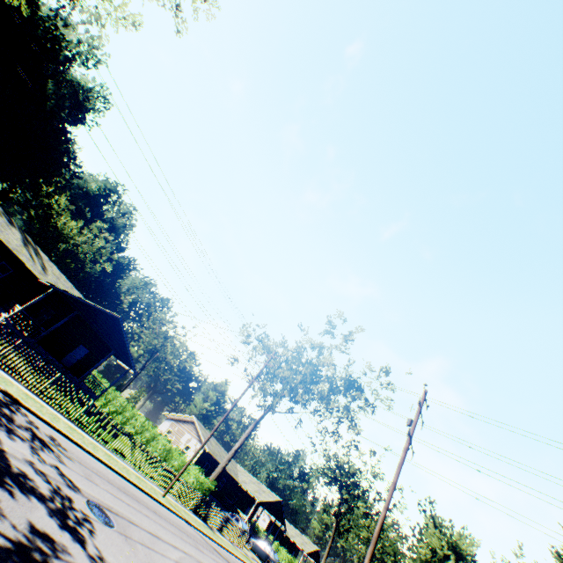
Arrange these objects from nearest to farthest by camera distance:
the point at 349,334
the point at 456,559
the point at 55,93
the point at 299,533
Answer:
the point at 456,559, the point at 349,334, the point at 55,93, the point at 299,533

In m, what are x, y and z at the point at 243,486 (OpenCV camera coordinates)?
(-5.65, 30.35, 41.59)

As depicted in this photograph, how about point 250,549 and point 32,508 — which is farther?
point 250,549

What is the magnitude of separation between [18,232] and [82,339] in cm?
1167

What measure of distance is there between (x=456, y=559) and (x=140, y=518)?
12.0 metres

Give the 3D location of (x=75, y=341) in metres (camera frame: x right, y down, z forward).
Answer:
(-20.68, 6.04, 28.22)

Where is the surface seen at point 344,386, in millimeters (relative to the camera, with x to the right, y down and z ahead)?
(7548, 12615, 33781)

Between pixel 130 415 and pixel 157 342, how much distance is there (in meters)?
44.2

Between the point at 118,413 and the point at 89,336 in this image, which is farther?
the point at 118,413

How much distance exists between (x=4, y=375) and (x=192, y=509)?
57.1ft

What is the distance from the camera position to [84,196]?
73188 millimetres

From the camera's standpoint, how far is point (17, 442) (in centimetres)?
777

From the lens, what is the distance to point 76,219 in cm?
6869

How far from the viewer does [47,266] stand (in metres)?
28.1

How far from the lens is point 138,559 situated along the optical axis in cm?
757

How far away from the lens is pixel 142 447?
18.3m

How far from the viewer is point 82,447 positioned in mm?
12477

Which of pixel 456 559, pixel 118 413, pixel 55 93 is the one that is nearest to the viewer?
pixel 456 559

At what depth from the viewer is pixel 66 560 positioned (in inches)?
204

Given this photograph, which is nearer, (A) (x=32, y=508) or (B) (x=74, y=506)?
(A) (x=32, y=508)

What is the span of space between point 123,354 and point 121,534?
71.1 feet

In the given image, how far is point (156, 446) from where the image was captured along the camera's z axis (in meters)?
26.8

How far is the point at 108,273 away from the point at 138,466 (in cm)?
6611
